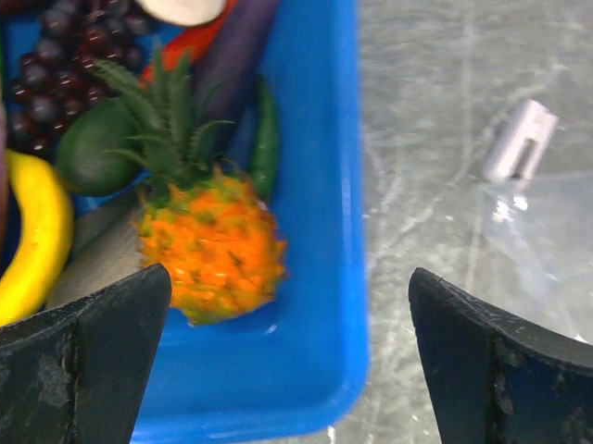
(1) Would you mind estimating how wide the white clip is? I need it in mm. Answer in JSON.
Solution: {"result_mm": 49}
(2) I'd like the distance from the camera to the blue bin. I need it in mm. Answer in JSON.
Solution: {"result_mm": 277}
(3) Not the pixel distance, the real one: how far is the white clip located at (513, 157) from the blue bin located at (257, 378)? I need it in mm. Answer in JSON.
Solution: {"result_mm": 331}
